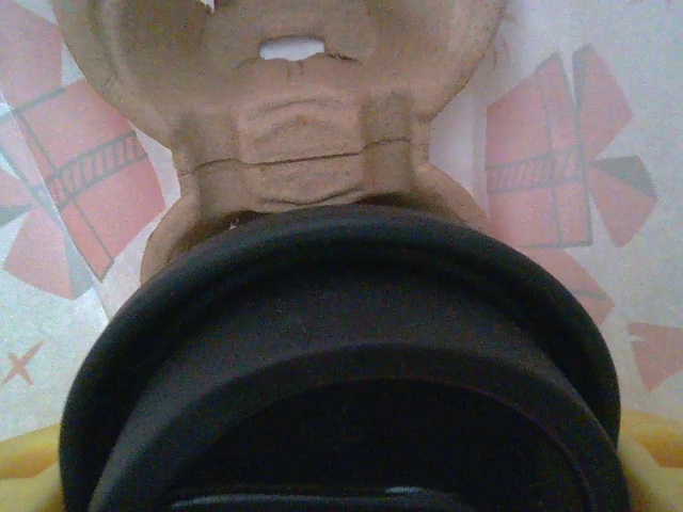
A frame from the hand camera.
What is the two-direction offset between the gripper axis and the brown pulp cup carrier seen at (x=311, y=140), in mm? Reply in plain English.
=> To center the brown pulp cup carrier seen at (x=311, y=140) on the tool axis, the gripper moves 9 millimetres to the left and 54 millimetres up.
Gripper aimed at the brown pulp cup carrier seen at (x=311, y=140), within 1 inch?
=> no
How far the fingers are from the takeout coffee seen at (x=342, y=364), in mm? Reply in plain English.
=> From the end effector fingertips to the takeout coffee seen at (x=342, y=364) it is 47 millimetres.
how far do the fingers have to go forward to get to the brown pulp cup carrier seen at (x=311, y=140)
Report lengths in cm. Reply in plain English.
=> Only counting the approach direction, the brown pulp cup carrier seen at (x=311, y=140) is forward of the fingertip plane by 3.8 centimetres.
